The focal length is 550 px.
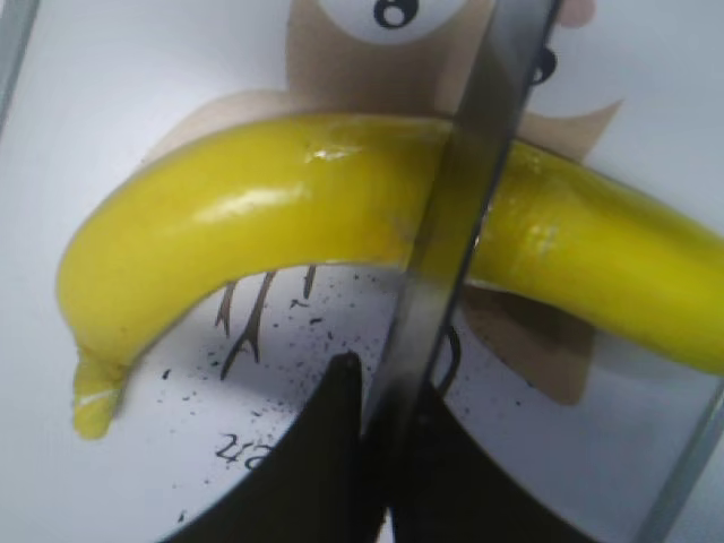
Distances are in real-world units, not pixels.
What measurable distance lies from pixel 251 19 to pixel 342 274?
6.7cm

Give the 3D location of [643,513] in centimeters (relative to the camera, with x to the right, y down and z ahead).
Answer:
(8.4, 7.8, 17.0)

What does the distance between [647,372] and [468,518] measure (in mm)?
117

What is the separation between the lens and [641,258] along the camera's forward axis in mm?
122

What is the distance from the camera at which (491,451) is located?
162 millimetres

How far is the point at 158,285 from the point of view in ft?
0.40

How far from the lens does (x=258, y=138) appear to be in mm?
114

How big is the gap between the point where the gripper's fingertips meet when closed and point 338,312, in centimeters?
3.7

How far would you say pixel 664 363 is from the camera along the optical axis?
0.524 feet

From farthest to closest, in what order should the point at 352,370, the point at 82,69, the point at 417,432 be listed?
the point at 82,69, the point at 352,370, the point at 417,432

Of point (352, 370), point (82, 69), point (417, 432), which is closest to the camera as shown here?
point (417, 432)

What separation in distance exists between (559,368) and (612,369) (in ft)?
0.05

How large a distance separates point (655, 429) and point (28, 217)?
18.3cm

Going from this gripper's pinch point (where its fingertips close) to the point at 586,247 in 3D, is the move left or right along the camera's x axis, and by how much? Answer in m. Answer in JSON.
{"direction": "right", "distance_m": 0.046}

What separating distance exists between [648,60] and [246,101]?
0.337 ft

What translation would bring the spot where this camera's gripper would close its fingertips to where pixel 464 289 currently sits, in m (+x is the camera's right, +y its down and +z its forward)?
(0.025, -0.023, 0.032)

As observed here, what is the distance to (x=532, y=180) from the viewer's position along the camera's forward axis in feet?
0.39

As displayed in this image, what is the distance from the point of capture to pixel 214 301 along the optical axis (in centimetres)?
14.9

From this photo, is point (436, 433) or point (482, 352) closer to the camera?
point (436, 433)

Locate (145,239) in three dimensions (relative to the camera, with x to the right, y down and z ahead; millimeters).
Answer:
(-46, -3, 117)

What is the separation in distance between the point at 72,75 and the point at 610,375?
6.43 inches

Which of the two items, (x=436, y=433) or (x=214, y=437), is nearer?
(x=436, y=433)

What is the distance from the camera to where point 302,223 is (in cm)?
11.5

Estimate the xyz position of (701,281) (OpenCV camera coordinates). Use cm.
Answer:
(7.4, 0.6, 12.3)

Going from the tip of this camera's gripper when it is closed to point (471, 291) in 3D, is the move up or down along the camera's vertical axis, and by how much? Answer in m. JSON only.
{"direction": "up", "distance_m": 0.022}

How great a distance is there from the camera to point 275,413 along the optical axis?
157 mm

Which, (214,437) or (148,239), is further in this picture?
(214,437)
